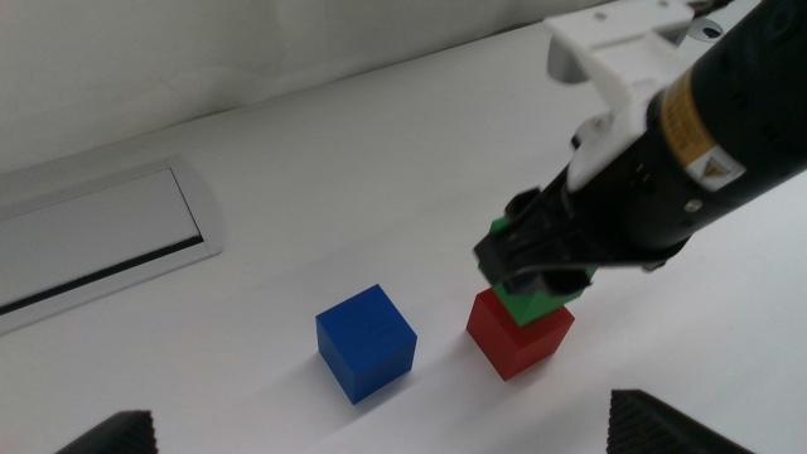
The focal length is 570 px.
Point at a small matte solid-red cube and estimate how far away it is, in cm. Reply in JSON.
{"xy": [513, 346], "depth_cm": 36.7}
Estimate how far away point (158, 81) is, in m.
0.499
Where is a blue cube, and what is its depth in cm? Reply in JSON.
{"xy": [366, 334], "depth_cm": 36.6}
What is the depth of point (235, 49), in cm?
51.5
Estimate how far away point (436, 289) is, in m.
0.443
